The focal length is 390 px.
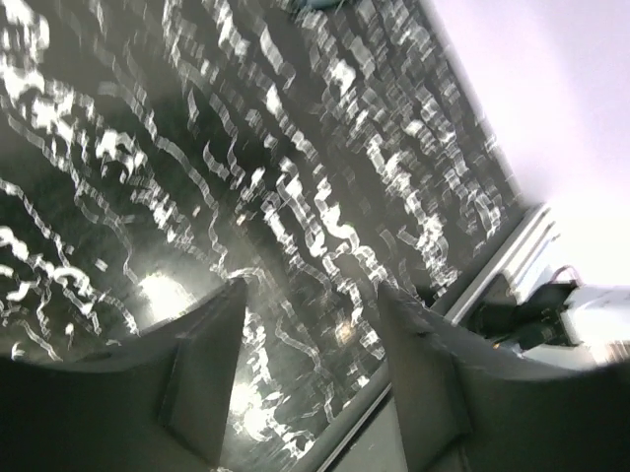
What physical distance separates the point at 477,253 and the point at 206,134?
0.460 metres

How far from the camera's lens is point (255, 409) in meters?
0.401

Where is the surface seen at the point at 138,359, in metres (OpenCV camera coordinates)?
(-0.032, 0.023, 0.070)

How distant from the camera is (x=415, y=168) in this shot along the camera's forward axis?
1.894 feet

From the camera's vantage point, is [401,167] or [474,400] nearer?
[474,400]

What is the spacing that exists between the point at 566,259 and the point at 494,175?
10.45 inches

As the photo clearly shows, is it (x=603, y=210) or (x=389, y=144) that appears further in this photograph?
(x=603, y=210)

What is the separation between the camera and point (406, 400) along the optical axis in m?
0.106

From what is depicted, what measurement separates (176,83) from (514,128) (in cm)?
59.9

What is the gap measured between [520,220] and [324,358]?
0.481 meters

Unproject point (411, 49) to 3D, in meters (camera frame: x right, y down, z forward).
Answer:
(0.154, -0.297, 0.610)

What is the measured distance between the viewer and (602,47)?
0.563 metres

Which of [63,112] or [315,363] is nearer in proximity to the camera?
[63,112]

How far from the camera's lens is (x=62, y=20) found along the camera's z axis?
356 millimetres

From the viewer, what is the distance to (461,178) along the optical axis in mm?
632

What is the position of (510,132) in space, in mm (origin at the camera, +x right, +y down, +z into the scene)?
(368, -195, 718)

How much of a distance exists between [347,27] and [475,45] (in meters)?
0.270

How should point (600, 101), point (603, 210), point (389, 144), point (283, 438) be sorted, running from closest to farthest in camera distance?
point (283, 438)
point (389, 144)
point (600, 101)
point (603, 210)

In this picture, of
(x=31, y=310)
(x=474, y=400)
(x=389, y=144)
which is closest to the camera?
(x=474, y=400)

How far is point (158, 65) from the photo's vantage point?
397 mm

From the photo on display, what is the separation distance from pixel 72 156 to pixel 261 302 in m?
0.229

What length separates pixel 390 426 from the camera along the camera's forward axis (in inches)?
19.19

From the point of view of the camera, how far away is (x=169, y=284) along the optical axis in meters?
0.373
